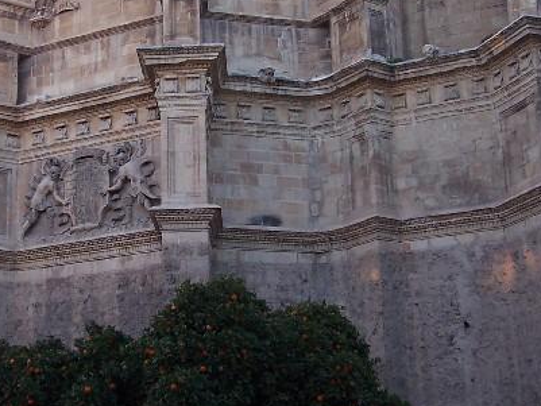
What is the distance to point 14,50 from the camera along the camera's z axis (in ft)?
92.7

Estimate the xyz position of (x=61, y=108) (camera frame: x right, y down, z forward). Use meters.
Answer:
(-4.80, -2.16, 26.86)

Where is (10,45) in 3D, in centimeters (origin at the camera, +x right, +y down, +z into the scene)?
(-631, -382, 2819)

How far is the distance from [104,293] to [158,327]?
7.86 metres

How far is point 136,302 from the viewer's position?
2512cm

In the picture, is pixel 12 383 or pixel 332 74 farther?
pixel 332 74

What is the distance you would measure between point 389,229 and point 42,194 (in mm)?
7819

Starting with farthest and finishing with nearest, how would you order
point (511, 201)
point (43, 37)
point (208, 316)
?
point (43, 37), point (511, 201), point (208, 316)

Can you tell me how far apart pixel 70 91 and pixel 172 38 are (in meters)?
3.28

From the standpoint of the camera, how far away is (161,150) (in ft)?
83.4

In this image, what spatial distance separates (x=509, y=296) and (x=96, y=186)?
9124 millimetres

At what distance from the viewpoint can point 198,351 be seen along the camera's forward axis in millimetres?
17178

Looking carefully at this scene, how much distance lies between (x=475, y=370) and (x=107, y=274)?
7915 millimetres

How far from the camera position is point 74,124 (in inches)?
1059

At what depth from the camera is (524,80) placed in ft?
80.9

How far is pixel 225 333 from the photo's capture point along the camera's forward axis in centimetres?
1737

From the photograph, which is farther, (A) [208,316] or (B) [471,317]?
(B) [471,317]

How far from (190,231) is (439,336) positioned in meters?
5.41

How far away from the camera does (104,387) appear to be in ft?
57.6

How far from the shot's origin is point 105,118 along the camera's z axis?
1049 inches

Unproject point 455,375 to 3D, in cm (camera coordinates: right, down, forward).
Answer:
(362, 339, 2399)

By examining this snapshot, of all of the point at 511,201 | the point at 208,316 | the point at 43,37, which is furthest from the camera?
the point at 43,37

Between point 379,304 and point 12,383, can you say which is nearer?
point 12,383
